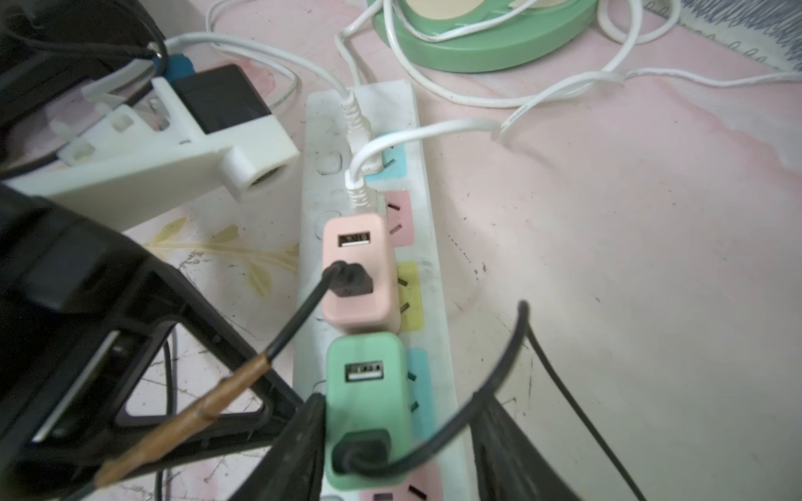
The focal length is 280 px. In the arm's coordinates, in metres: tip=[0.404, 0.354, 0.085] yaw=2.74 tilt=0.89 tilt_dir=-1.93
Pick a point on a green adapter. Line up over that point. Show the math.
Green adapter: pixel (369, 416)
Spot straight below the gripper: (398, 407)
Error right in the image ≈ -0.009 m
Error up in the image ≈ -0.003 m
Image right, in the arm's axes = (cos(yaw), sin(yaw)) = (cos(2.74), sin(2.74)) = (-0.920, 0.391)
Image up, in the arm's axes = (-sin(yaw), cos(yaw)) = (-0.391, -0.920)
Move = error right × image right + error up × image up = -0.009 × (-0.920, 0.391) + (-0.003) × (-0.391, -0.920) = (0.009, -0.001) m
New position = tip + move = (0.404, 0.354) + (0.009, -0.001) = (0.413, 0.353) m
Distance to move = √(0.009² + (-0.001)²) = 0.009 m
Lined up already (within 0.02 m)? 0.009 < 0.02, so yes
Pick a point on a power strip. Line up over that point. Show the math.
Power strip: pixel (388, 103)
Spot straight below the gripper: (398, 407)
Error right in the image ≈ -0.010 m
Error up in the image ≈ 0.175 m
Image right, in the arm's axes = (cos(yaw), sin(yaw)) = (cos(2.74), sin(2.74)) = (-0.920, 0.391)
Image up, in the arm's axes = (-sin(yaw), cos(yaw)) = (-0.391, -0.920)
Move = error right × image right + error up × image up = -0.010 × (-0.920, 0.391) + 0.175 × (-0.391, -0.920) = (-0.059, -0.165) m
New position = tip + move = (0.404, 0.354) + (-0.059, -0.165) = (0.345, 0.189) m
Distance to move = √((-0.059)² + (-0.165)²) = 0.175 m
Lined up already (within 0.02 m)? 0.175 ≥ 0.02, so no
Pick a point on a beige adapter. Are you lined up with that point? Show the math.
Beige adapter: pixel (355, 235)
Spot straight below the gripper: (398, 407)
Error right in the image ≈ -0.016 m
Error up in the image ≈ 0.054 m
Image right, in the arm's axes = (cos(yaw), sin(yaw)) = (cos(2.74), sin(2.74)) = (-0.920, 0.391)
Image up, in the arm's axes = (-sin(yaw), cos(yaw)) = (-0.391, -0.920)
Move = error right × image right + error up × image up = -0.016 × (-0.920, 0.391) + 0.054 × (-0.391, -0.920) = (-0.006, -0.056) m
New position = tip + move = (0.404, 0.354) + (-0.006, -0.056) = (0.398, 0.298) m
Distance to move = √((-0.006)² + (-0.056)²) = 0.056 m
Lined up (within 0.02 m)? 0.056 ≥ 0.02, so no
